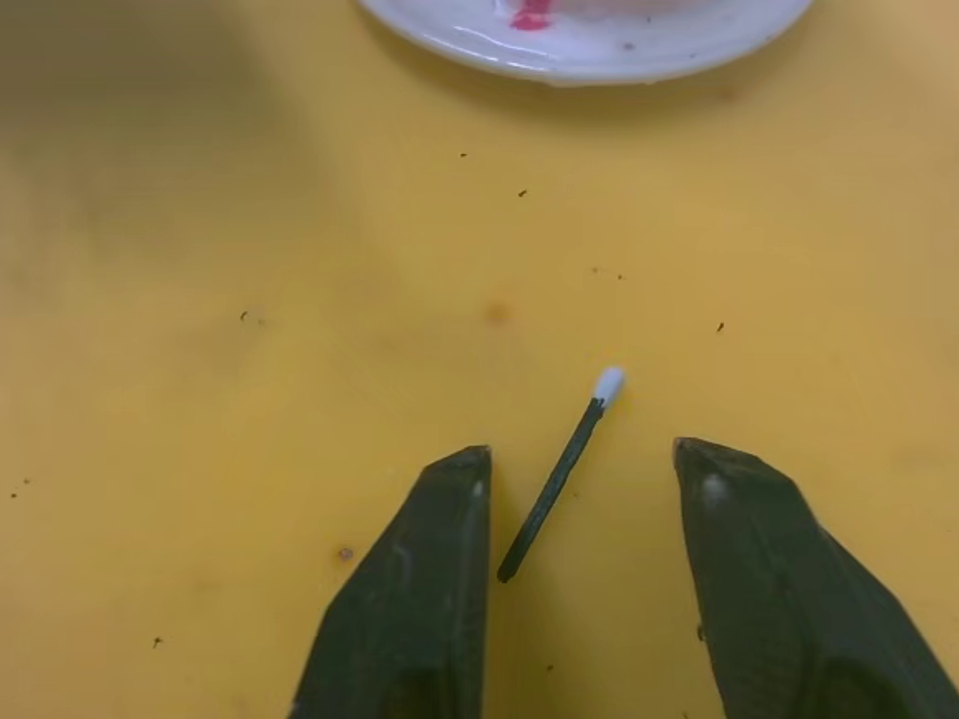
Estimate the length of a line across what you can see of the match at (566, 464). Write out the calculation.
Real size ≈ 4.2 cm
Endpoints: (505, 581), (618, 368)
Size in the image = √((618 - 505)² + (581 - 368)²) = 241 px
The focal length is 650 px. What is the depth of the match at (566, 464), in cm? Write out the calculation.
Depth = focal length × real size / size in the image = 650 × 4.2 / 241 = 11.3 cm
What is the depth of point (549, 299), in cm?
12.2
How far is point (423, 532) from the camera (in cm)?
7.4
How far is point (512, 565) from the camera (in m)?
0.10
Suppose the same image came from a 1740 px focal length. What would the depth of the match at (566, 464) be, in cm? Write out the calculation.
Depth = focal length × real size / size in the image = 1740 × 4.2 / 241 = 30.3 cm
